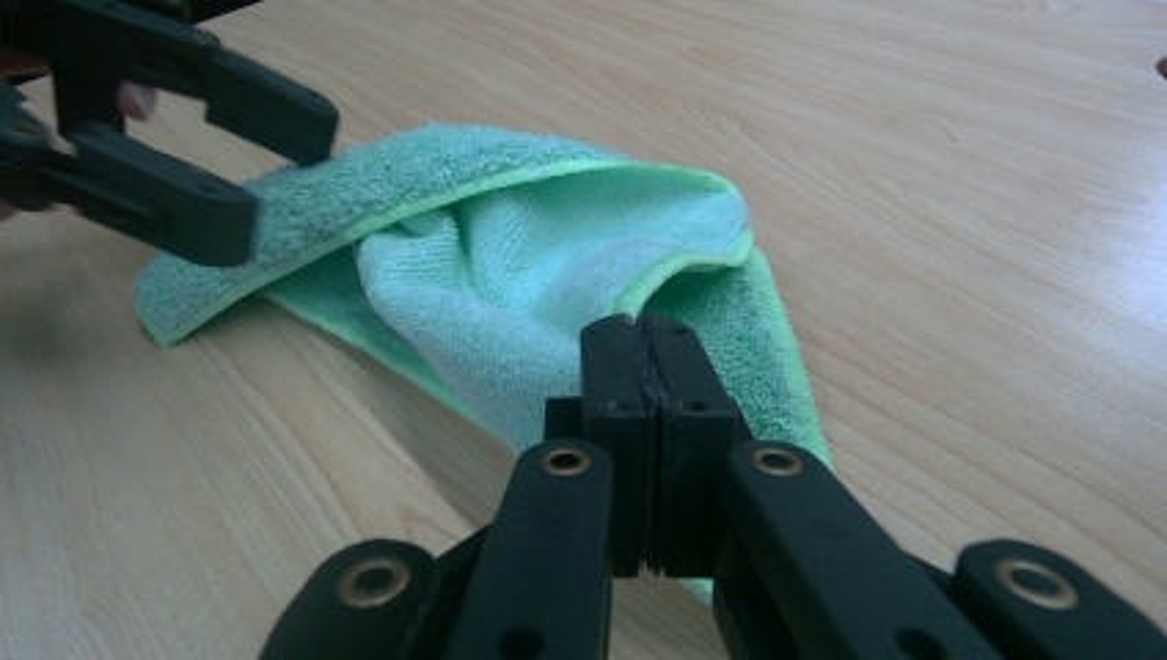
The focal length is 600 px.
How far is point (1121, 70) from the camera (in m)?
0.309
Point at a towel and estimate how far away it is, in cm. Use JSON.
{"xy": [472, 237], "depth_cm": 18.9}
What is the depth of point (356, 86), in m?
0.356
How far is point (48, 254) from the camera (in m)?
0.269
